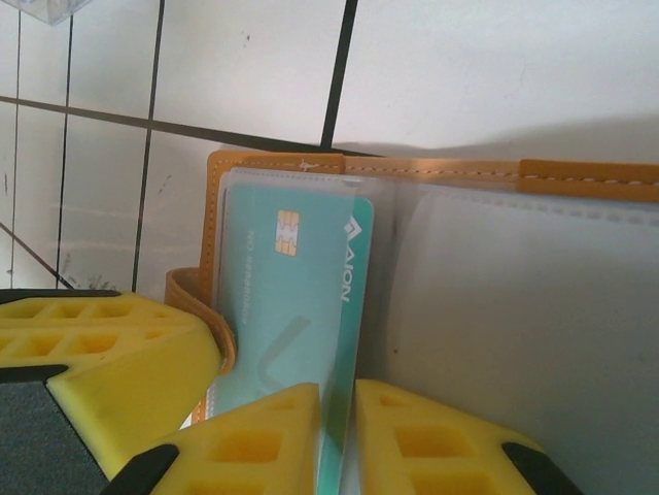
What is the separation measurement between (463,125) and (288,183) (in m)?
0.043

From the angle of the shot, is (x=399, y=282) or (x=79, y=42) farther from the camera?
(x=79, y=42)

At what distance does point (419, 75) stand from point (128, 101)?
146 millimetres

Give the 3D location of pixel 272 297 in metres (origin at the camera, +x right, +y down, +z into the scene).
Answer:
(-0.015, 0.012, 0.107)

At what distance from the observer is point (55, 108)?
24.4cm

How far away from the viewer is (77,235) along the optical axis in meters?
0.227

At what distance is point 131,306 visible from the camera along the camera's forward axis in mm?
121

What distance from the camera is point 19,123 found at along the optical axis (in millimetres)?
291

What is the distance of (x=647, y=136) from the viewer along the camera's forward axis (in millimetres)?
66

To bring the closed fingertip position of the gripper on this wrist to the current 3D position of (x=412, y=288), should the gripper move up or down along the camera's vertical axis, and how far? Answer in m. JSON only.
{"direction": "up", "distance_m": 0.027}

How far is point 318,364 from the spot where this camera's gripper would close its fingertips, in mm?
10

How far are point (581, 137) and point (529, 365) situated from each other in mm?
42

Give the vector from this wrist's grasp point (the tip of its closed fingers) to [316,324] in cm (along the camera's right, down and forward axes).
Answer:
(-0.5, -1.7, 0.3)

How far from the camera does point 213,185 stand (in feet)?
0.435

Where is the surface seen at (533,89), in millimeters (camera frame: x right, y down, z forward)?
(39, -31, 77)

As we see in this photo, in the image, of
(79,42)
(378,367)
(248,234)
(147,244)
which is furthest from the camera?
(79,42)

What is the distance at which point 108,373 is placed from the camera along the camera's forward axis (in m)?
0.090

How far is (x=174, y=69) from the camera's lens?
0.516 feet

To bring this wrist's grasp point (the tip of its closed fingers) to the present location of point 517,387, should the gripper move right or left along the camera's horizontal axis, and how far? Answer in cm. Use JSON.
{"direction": "right", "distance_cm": 3.2}

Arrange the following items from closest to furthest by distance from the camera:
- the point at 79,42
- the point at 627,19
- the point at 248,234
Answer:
1. the point at 627,19
2. the point at 248,234
3. the point at 79,42

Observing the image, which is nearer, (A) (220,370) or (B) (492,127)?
(B) (492,127)

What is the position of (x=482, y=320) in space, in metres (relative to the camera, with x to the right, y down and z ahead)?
(0.029, 0.013, 0.076)

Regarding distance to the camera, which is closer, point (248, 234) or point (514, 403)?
point (514, 403)

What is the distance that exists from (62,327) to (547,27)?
12.9 centimetres

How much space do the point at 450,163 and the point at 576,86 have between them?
0.025 metres

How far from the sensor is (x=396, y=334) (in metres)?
0.089

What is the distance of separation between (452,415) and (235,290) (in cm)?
7.0
